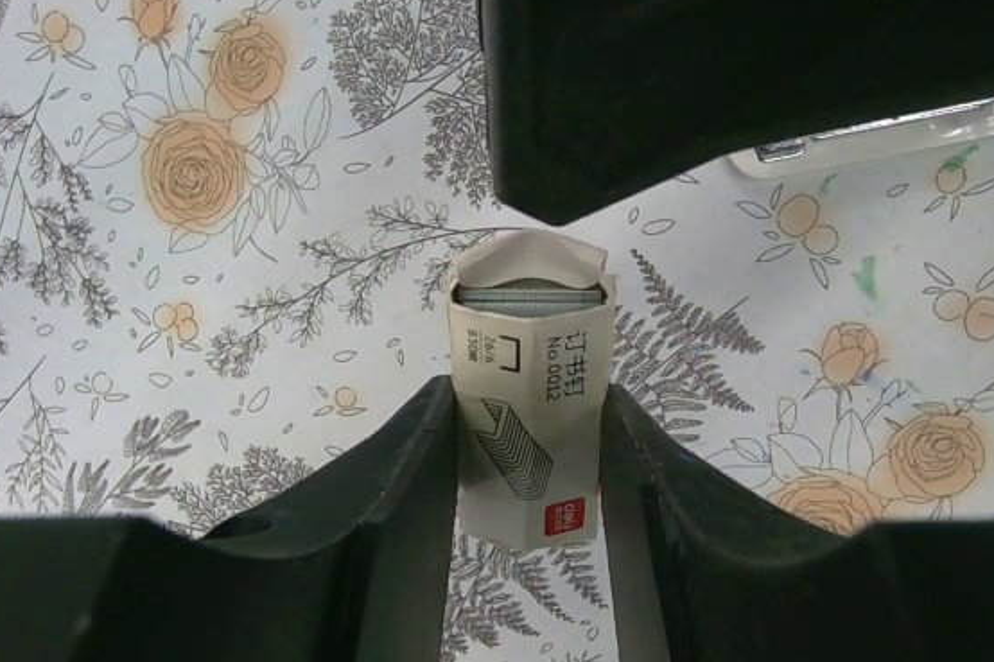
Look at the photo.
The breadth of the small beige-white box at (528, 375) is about 1.1 inches.
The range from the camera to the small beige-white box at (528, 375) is 4.8 inches.
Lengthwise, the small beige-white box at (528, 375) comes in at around 2.5 inches.
